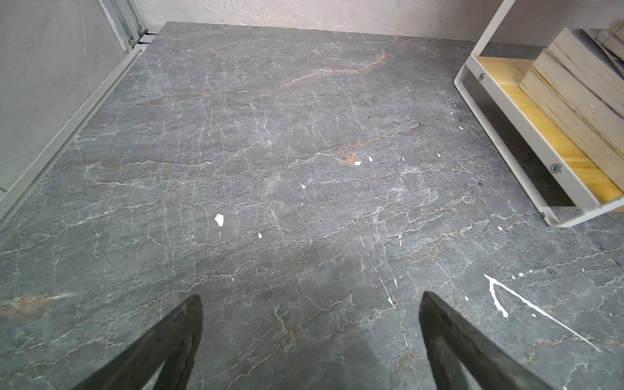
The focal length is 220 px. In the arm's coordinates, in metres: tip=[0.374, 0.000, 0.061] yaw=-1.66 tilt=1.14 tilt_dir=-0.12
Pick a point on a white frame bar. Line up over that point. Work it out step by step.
White frame bar: pixel (566, 177)
Where the gripper would land: (307, 326)
Error right in the image ~ 0.200 m
Error up in the image ~ 0.089 m
Image right, in the arm's axes = (cos(yaw), sin(yaw)) = (cos(-1.66), sin(-1.66)) = (-0.089, -0.996)
Image up, in the arm's axes = (-sin(yaw), cos(yaw)) = (0.996, -0.089)
Move = error right * image right + error up * image up = 0.200 * (-0.089, -0.996) + 0.089 * (0.996, -0.089) = (0.071, -0.207) m
Goal = tip + move = (0.374, 0.000) + (0.071, -0.207) = (0.445, -0.207) m
Length of the move = sqrt(0.071**2 + (-0.207)**2) = 0.219 m
Lined up to begin with (within 0.02 m)? 0.219 >= 0.02, so no
